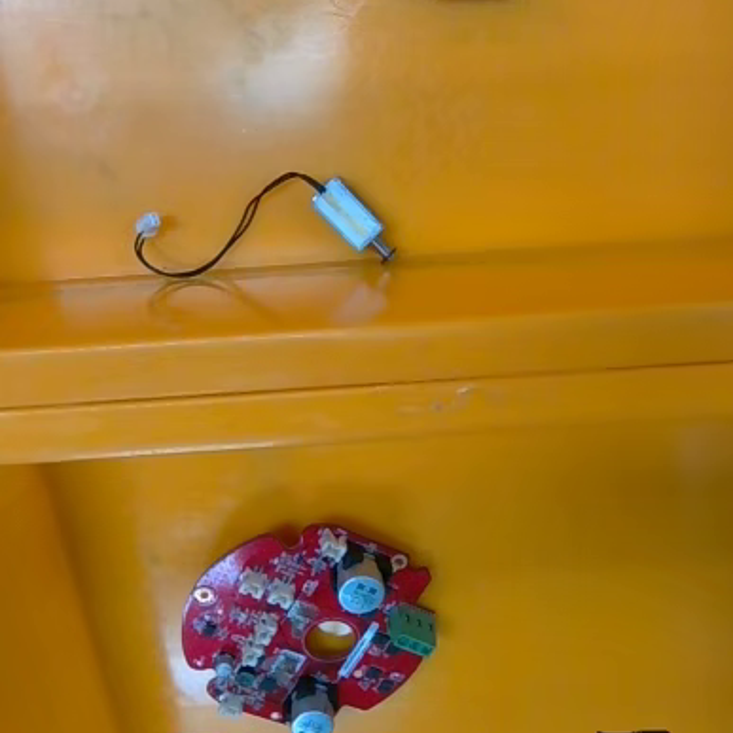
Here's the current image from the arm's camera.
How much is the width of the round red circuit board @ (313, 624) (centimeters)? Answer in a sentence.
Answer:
Side to side, the width of the round red circuit board @ (313, 624) is about 9.5 cm.
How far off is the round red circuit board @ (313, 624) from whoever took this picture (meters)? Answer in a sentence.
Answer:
The camera is separated from the round red circuit board @ (313, 624) by 0.271 m.
